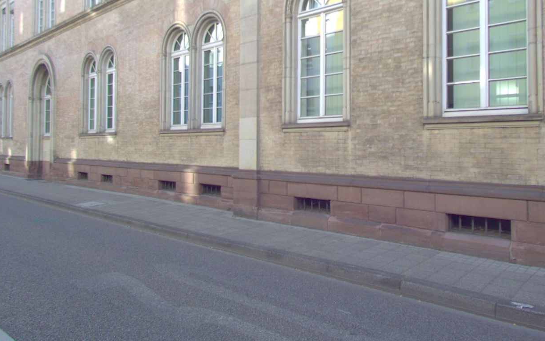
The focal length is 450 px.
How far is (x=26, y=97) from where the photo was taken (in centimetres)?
2006

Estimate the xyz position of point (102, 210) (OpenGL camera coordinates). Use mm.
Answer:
(-3935, -896, -10518)

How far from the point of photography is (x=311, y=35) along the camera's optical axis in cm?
874

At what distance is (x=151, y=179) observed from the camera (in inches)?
484

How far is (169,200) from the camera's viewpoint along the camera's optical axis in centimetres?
1151

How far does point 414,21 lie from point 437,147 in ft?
6.07

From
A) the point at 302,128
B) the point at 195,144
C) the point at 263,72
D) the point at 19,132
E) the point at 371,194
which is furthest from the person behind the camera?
the point at 19,132

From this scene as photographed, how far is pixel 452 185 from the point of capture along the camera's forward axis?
6119 mm

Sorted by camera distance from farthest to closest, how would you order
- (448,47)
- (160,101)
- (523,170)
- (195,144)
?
1. (160,101)
2. (195,144)
3. (448,47)
4. (523,170)

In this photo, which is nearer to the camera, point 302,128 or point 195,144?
point 302,128

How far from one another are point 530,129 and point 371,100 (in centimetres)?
233

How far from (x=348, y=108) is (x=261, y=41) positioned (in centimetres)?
254

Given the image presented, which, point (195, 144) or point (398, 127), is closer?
point (398, 127)

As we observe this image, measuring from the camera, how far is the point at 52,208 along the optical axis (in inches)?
468

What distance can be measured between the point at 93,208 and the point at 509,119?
30.4 ft

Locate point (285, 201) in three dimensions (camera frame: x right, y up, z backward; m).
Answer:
(0.24, -0.55, -8.26)

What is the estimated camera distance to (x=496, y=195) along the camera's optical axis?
570 cm

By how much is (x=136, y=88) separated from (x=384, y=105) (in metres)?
8.49

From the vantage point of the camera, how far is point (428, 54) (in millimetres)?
6281

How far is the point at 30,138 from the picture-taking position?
64.1ft

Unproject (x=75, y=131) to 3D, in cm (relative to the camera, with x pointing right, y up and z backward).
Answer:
(-702, 137, -1600)

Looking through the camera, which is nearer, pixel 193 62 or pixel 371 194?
pixel 371 194

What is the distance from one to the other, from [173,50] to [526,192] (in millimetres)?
9353
